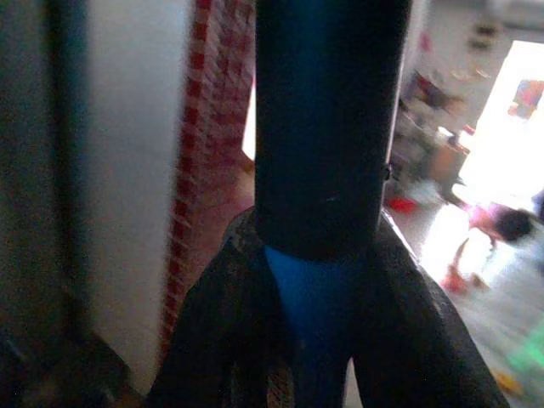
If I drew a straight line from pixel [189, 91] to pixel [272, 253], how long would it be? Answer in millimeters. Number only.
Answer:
617
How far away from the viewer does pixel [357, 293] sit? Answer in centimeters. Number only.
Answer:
6.7
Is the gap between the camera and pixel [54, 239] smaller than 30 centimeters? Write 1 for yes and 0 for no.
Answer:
0
